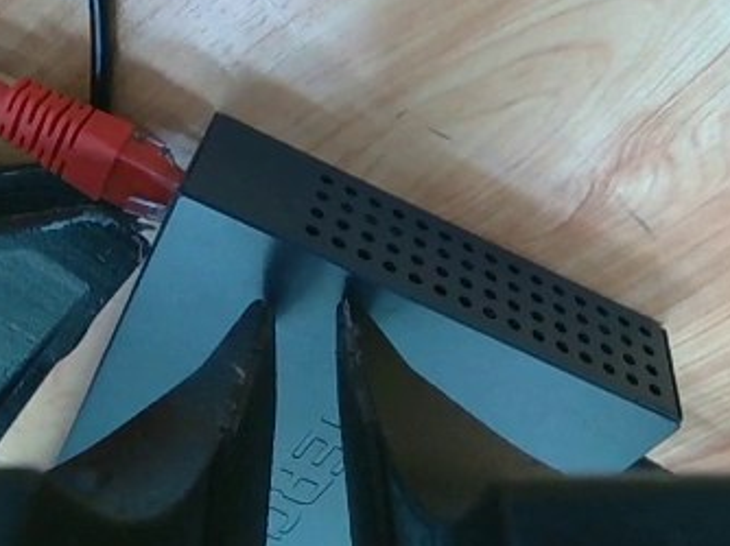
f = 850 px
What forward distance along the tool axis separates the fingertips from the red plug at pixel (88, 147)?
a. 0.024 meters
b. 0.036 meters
a
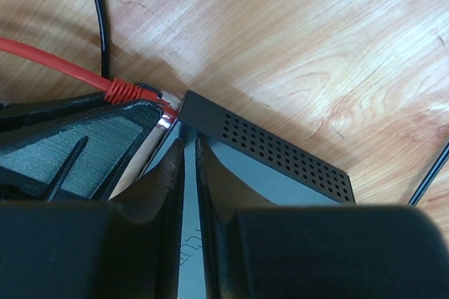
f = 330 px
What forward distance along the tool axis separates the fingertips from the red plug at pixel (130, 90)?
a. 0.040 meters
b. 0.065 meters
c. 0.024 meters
c
